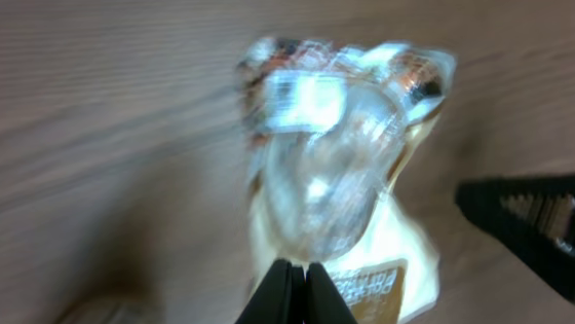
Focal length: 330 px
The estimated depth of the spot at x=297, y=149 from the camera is 23.3 cm.
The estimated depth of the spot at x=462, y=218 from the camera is 30.8 cm.
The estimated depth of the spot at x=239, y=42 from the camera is 25.2 cm.
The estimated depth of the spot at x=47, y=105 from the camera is 21.8 cm.
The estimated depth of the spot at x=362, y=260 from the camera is 24.8 cm.
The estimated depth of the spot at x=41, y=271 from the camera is 21.7 cm.
